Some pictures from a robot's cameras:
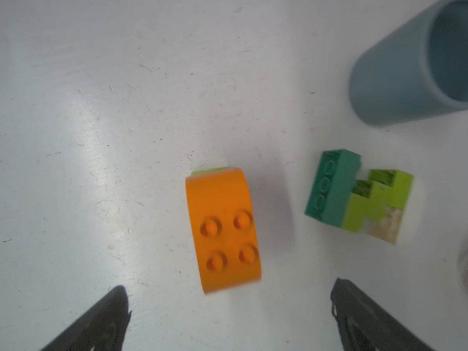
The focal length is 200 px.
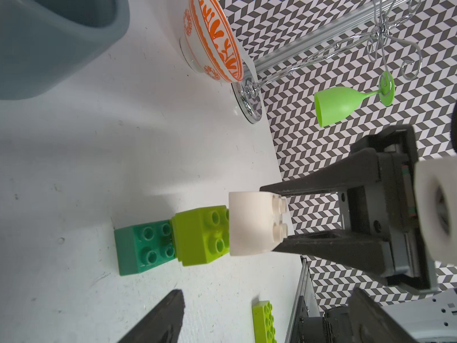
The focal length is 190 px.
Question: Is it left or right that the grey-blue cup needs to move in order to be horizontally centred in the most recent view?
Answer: right

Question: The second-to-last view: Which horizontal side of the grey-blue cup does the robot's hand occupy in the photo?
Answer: left

